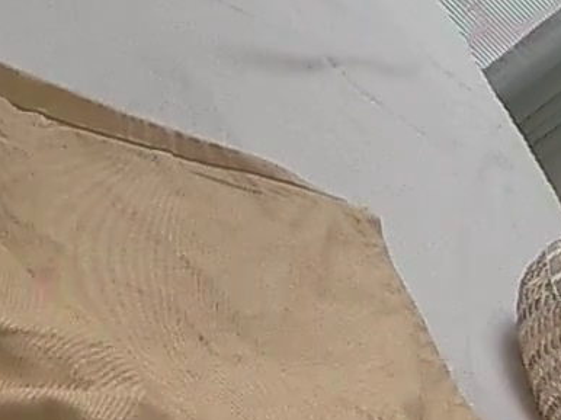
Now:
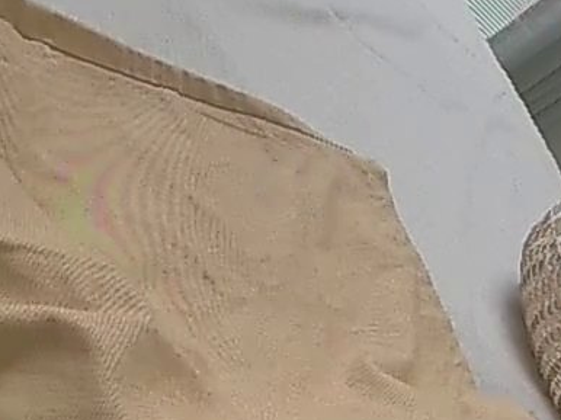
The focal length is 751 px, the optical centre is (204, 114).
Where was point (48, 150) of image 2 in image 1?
[44, 221]
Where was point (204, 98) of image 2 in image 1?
[197, 156]
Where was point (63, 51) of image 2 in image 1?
[57, 120]
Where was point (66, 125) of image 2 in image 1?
[61, 194]
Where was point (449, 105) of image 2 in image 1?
[445, 143]
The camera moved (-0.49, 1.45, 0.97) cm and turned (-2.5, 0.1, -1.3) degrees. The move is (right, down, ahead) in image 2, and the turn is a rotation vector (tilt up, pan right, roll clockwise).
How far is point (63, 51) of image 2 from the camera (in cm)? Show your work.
Match in image 1: (57, 120)
Lens distortion: small
With the camera's turn undone = (57, 120) rotated by (2.5, -0.1, 1.3) degrees = (56, 84)
Shift in y = 84 - 51 = 33 px
Pixels from centre = 84 - 114 = -30 px
Depth = (focal length * move down - pixels from centre * move ahead) / shift = (751 * 1.45 - (-30) * 0.97) / 33 = (1088.95 - (-29.1)) / 33 = 1118.05 / 33 = 33.9 cm
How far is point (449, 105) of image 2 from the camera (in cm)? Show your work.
Match in image 1: (445, 143)
Lens distortion: too large to triangulate
Depth by eye: about 84.6 cm
